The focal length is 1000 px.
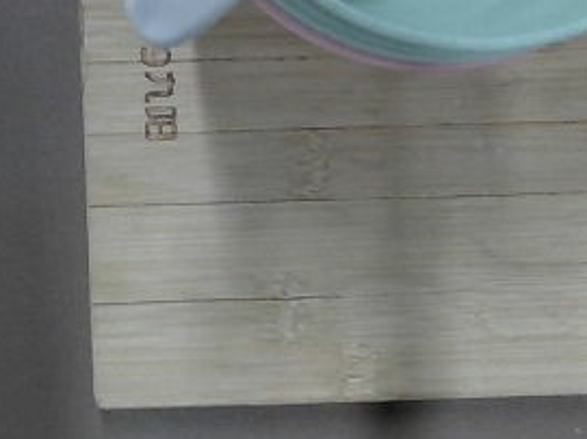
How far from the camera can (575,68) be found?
322 millimetres

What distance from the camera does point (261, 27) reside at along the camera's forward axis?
0.313 meters

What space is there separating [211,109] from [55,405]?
0.109m

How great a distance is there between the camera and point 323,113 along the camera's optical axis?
1.035 ft

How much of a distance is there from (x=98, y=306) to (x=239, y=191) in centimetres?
5.7

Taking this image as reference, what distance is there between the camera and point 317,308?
31.6cm

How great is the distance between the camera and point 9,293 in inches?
12.57

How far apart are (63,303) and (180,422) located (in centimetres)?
5.5

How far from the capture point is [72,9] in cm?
32.0

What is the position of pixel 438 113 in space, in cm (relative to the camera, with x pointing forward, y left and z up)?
(31.9, -4.5, 3.3)

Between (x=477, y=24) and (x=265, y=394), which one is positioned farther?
(x=265, y=394)

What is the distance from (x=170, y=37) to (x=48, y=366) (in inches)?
6.11

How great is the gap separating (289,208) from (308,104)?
3.3 centimetres

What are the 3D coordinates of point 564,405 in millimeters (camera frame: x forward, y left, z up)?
(333, -88, -61)

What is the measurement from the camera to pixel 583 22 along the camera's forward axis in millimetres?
226

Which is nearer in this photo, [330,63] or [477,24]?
[477,24]

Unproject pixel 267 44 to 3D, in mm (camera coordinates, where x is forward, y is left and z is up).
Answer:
(314, 8, 55)

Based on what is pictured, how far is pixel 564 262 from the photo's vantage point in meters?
0.322

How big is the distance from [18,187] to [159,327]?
6.5 cm

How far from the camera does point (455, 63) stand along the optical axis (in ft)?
0.787
